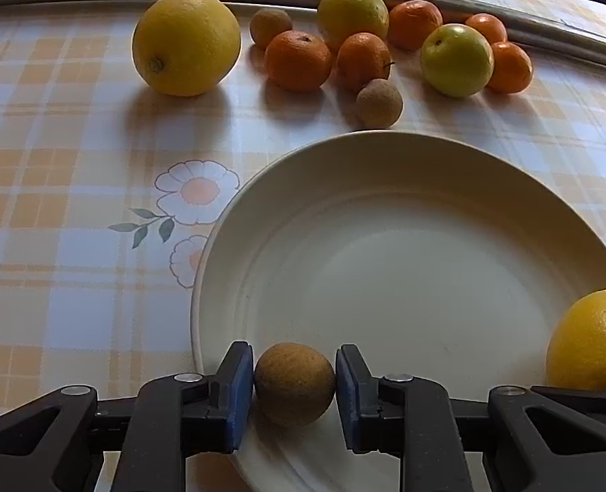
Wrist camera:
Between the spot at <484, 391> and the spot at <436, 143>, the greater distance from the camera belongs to the spot at <436, 143>.
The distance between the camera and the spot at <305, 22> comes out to 13.2 inches.
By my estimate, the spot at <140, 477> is 2.6 inches from the camera.
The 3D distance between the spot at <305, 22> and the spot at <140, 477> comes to 13.0 inches.
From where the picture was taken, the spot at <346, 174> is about 9.0 inches away.
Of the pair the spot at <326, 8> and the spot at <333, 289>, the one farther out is the spot at <326, 8>.
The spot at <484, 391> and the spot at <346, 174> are 4.4 inches apart.
